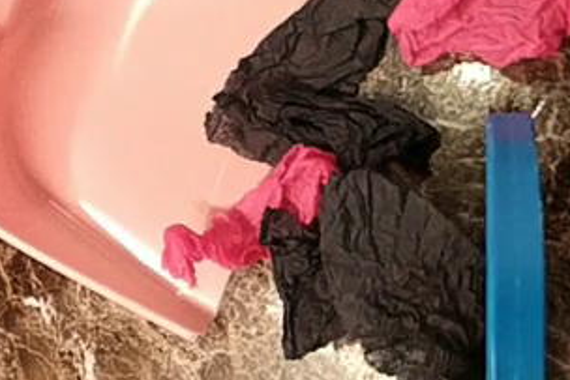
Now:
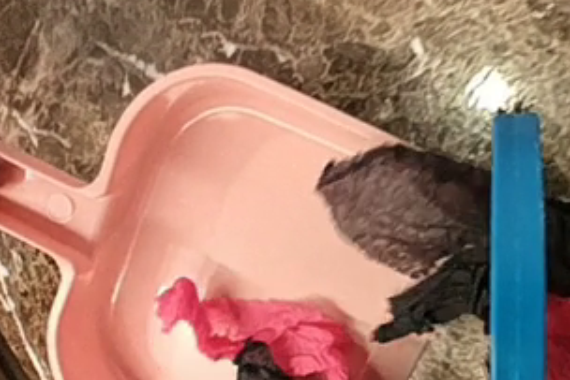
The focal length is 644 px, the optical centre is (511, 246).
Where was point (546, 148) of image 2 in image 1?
hidden
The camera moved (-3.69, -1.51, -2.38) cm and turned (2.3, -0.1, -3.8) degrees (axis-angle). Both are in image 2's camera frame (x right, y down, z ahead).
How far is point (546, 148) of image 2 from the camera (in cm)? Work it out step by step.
Same point in image 1: hidden, so can't triangulate
Depth by eye ≈ 20.7 cm
